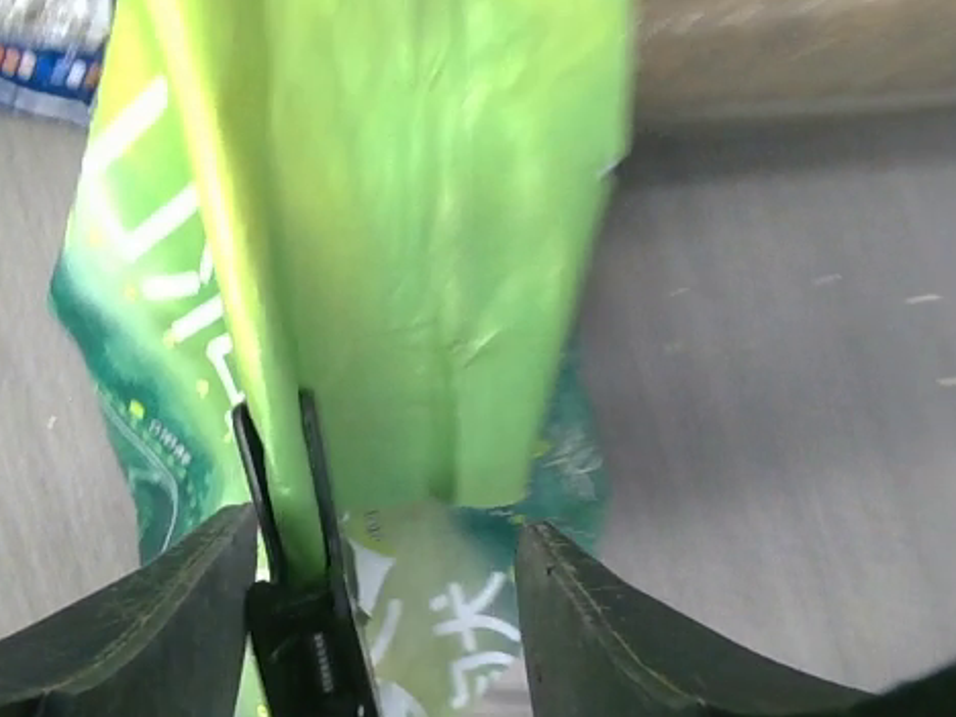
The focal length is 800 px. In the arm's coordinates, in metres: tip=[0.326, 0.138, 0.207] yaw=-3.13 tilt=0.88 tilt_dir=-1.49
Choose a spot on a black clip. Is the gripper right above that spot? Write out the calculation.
Black clip: at (307, 644)
Going straight down, the gripper lands at: (401, 510)
Offset right in the image: about -0.013 m
Offset up in the image: about -0.021 m
Image right, in the arm's axes = (cos(yaw), sin(yaw)) = (cos(-3.13), sin(-3.13)) = (-1.000, -0.012)
Image up, in the arm's axes = (-sin(yaw), cos(yaw)) = (0.012, -1.000)
Move = offset right * image right + offset up * image up = -0.013 * (-1.000, -0.012) + (-0.021) * (0.012, -1.000) = (0.013, 0.021) m
Target = tip + move = (0.326, 0.138) + (0.013, 0.021) = (0.339, 0.159) m
Distance to move = sqrt(0.013^2 + 0.021^2) = 0.025 m
Lined up (within 0.02 m)? 0.025 >= 0.02, so no
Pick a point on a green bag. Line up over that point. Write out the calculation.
Green bag: at (352, 154)
Going straight down, the gripper lands at: (401, 510)
Offset right in the image: about -0.008 m
Offset up in the image: about 0.075 m
Image right, in the arm's axes = (cos(yaw), sin(yaw)) = (cos(-3.13), sin(-3.13)) = (-1.000, -0.012)
Image up, in the arm's axes = (-sin(yaw), cos(yaw)) = (0.012, -1.000)
Move = offset right * image right + offset up * image up = -0.008 * (-1.000, -0.012) + 0.075 * (0.012, -1.000) = (0.009, -0.075) m
Target = tip + move = (0.326, 0.138) + (0.009, -0.075) = (0.335, 0.063) m
Distance to move = sqrt(0.009^2 + (-0.075)^2) = 0.076 m
Lined up before moving (within 0.02 m)? 0.076 >= 0.02, so no
